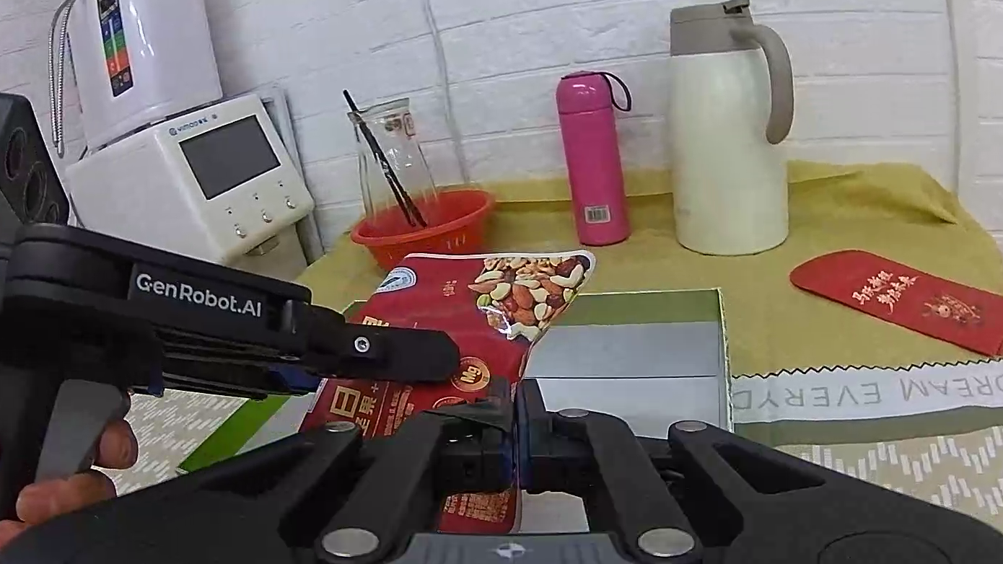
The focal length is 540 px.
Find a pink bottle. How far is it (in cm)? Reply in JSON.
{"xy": [584, 97], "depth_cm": 57.2}
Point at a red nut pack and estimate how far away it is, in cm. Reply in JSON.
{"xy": [496, 304], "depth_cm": 18.2}
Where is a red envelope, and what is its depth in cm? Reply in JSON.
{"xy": [961, 314], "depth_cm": 31.4}
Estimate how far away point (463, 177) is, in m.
0.744
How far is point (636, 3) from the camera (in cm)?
57.3
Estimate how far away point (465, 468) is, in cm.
9.3
